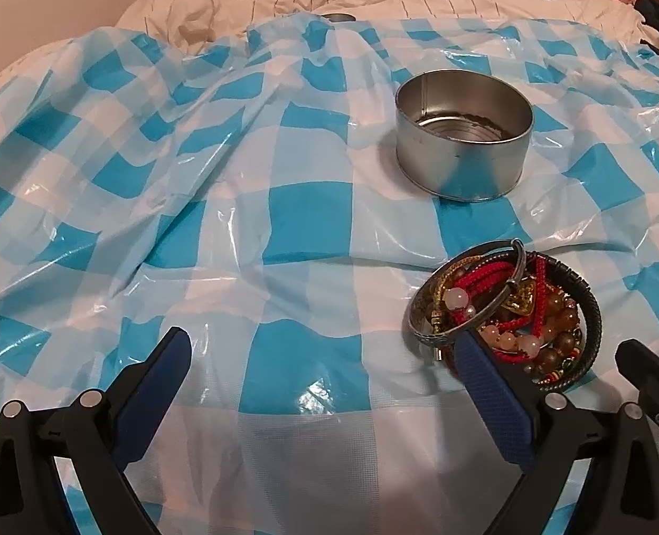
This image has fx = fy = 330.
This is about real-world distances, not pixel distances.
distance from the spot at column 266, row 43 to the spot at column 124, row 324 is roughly 44 centimetres
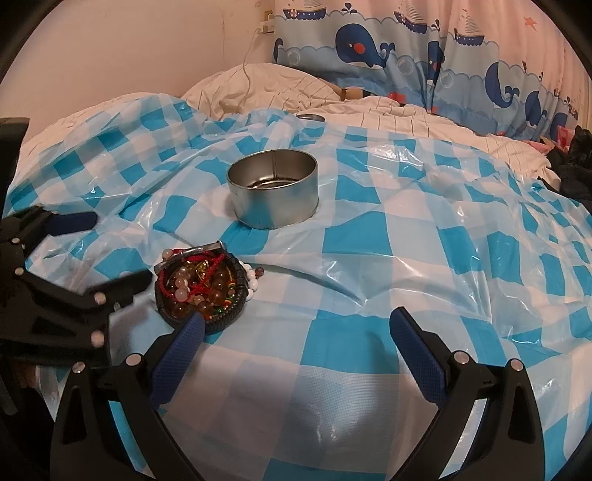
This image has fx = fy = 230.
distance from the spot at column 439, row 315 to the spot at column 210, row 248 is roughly 18 centimetres
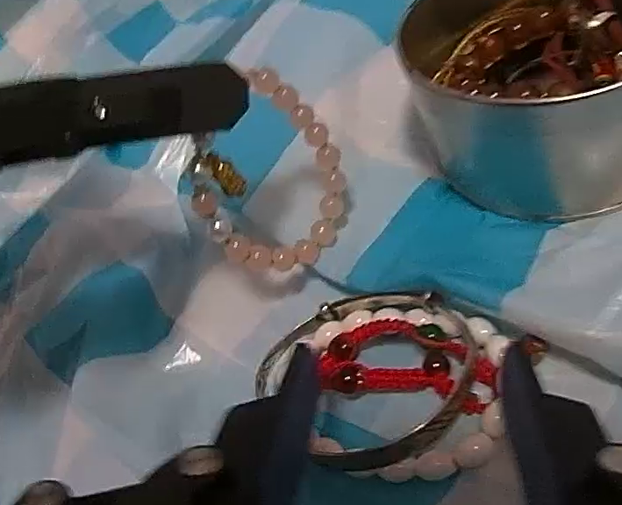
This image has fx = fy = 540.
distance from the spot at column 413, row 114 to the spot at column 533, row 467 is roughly 16 centimetres
